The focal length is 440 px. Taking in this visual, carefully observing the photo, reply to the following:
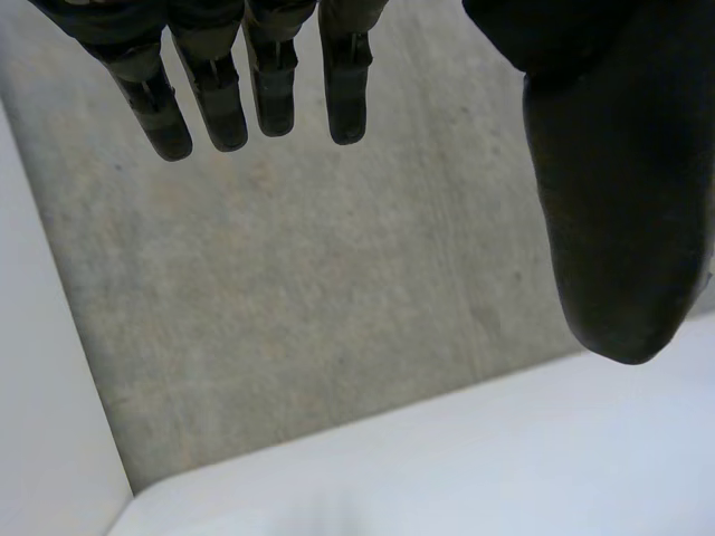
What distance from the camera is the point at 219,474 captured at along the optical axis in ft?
2.09

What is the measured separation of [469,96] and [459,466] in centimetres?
52.4

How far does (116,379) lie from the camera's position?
2.154ft

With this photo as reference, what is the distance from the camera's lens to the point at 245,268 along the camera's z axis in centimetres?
66.1

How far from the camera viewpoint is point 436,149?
67.4 centimetres

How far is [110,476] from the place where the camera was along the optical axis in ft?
2.00

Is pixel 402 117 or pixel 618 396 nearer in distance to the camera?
pixel 618 396

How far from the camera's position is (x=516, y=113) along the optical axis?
68.3 cm

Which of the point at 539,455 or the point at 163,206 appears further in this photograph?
the point at 163,206

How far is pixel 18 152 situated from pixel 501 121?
70.9 cm

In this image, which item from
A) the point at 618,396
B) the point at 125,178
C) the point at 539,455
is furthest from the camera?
the point at 125,178

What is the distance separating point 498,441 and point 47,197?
0.70 m

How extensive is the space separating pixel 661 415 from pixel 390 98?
0.54 meters

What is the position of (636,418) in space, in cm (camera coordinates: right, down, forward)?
(31.5, 16.7, 49.3)

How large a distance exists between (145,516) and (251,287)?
13.21 inches

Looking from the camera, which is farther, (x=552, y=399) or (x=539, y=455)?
(x=552, y=399)

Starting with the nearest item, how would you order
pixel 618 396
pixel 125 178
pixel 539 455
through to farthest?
pixel 539 455 < pixel 618 396 < pixel 125 178

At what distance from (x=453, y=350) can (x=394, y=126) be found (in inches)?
14.21

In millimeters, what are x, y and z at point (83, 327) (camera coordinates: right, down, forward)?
(-408, 83, 645)

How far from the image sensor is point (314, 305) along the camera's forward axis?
0.68m

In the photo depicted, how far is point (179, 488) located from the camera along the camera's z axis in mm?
625

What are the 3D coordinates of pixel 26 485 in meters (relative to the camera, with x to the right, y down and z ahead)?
(-0.358, 0.230, 0.469)

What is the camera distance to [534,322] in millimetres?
712
